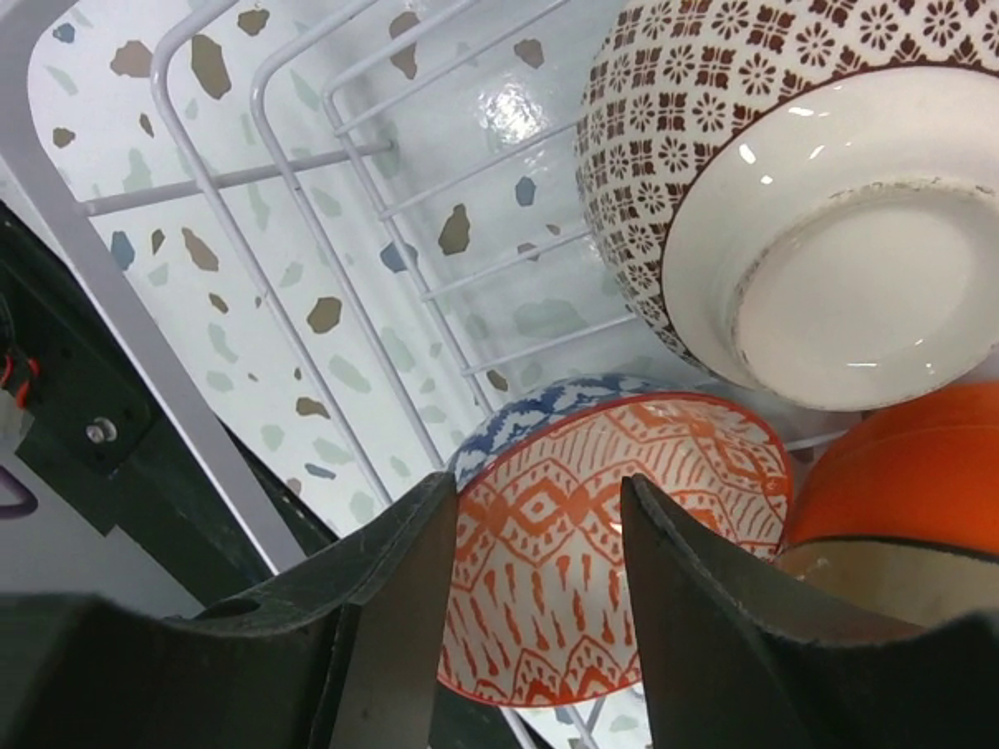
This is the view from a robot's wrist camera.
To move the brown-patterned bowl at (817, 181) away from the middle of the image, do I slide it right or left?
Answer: right
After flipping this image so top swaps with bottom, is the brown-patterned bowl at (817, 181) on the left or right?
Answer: right
